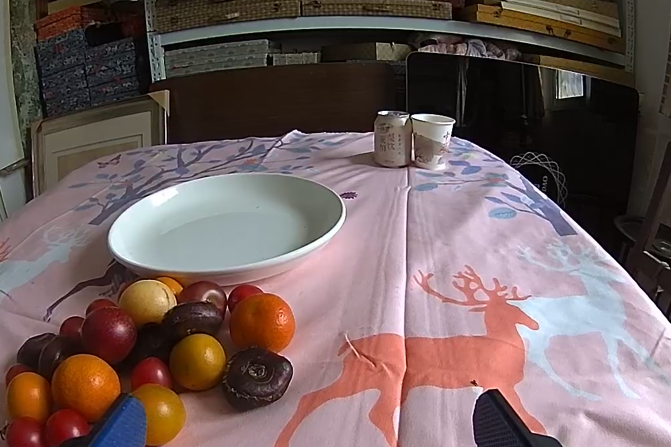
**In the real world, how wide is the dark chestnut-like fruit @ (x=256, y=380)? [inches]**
1.6in.

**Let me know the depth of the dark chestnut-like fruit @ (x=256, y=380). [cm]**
24.2cm.

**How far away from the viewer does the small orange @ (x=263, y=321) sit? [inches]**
10.6in.

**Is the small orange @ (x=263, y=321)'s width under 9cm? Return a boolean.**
True

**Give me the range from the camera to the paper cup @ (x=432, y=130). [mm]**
601mm.

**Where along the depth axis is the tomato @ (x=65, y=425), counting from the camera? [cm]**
19.3cm.

